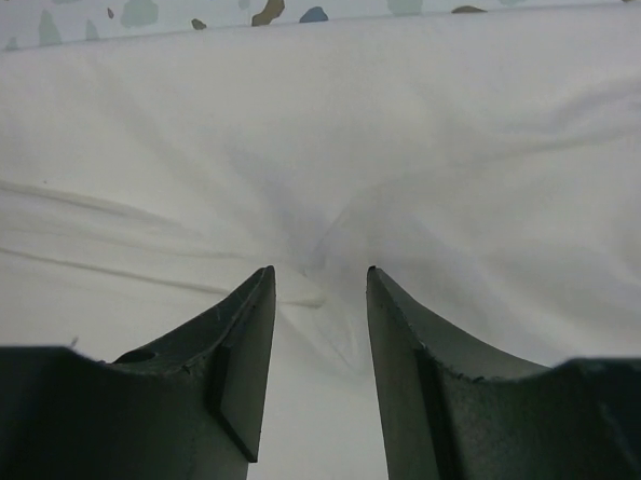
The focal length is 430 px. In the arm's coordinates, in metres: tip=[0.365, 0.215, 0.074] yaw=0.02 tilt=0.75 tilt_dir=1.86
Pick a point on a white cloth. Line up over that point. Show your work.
White cloth: pixel (315, 124)
Spot straight below the gripper: (352, 244)
Error right in the picture ≈ -0.018 m
Error up in the picture ≈ 0.058 m
Picture right, in the arm's axes = (cos(yaw), sin(yaw)) = (cos(0.02), sin(0.02)) = (1.000, 0.020)
Picture up, in the arm's axes = (-sin(yaw), cos(yaw)) = (-0.020, 1.000)
Move = error right × picture right + error up × picture up = -0.018 × (1.000, 0.020) + 0.058 × (-0.020, 1.000) = (-0.019, 0.058) m
New position = tip + move = (0.365, 0.215) + (-0.019, 0.058) = (0.346, 0.273) m
Length of the move = √((-0.019)² + 0.058²) = 0.061 m
Lined up before moving (within 0.02 m)? 0.061 ≥ 0.02, so no
